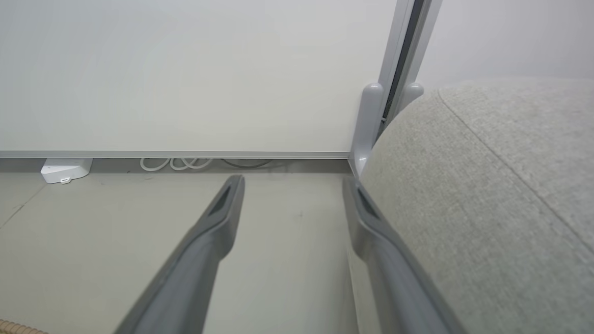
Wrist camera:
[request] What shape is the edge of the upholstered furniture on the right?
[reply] Rounded and curved
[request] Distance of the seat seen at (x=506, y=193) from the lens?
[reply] 12.4 cm
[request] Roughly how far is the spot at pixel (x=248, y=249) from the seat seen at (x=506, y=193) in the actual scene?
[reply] 41.0 cm
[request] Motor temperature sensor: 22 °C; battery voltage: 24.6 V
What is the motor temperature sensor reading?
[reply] 22 °C
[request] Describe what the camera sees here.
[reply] Two grey gripper fingers reach out over a plain, pale floor towards a large white panel with a grey frame. A rounded piece of light grey upholstered furniture fills the right side. Some cables and a small white object lie on the floor by the bottom edge of the panel.
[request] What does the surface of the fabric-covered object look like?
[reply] It is a speckled, woven-looking light grey fabric with a seam running across it.
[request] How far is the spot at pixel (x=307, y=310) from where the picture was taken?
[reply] 37.9 cm
